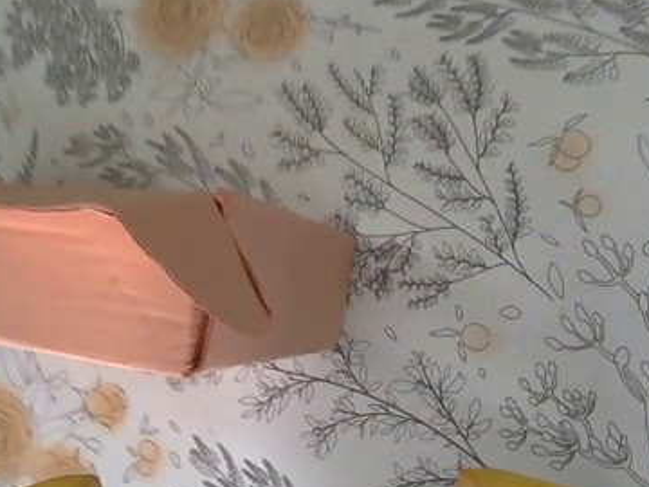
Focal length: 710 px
Tell me how far into the scene the box at (51, 275) sits, measured from the camera. Reply in plain English. -> Relative to the camera, the box at (51, 275) sits at a depth of 6 inches.
Range to the table at (592, 166)? Reply in plain English. -> The photo places the table at (592, 166) at a depth of 9 inches.
From where the camera is, is the surface at (631, 431) the more distant one compared to the surface at (118, 53)? (yes/no) -> no
Between the box at (51, 275) and the table at (592, 166), how far is it? Reply in plain English. -> The direct distance between the table at (592, 166) and the box at (51, 275) works out to 7 inches.
